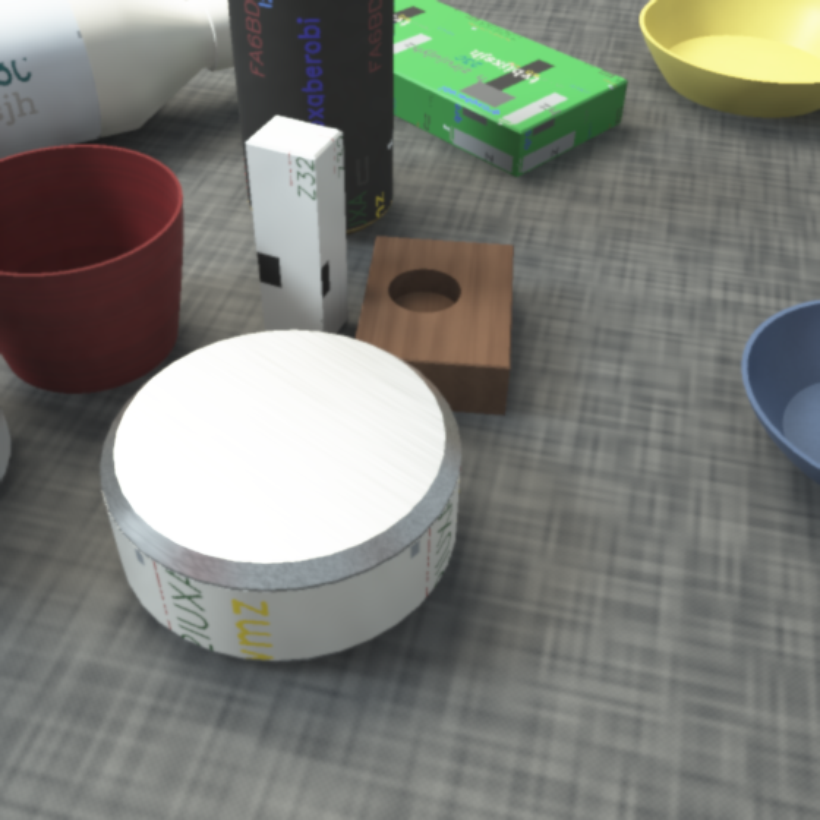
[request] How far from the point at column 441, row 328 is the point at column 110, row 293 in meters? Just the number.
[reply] 0.09
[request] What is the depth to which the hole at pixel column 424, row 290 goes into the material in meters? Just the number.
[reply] 0.01
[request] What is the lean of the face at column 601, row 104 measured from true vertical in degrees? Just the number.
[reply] 0
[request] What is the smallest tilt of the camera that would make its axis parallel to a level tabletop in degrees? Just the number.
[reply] 43
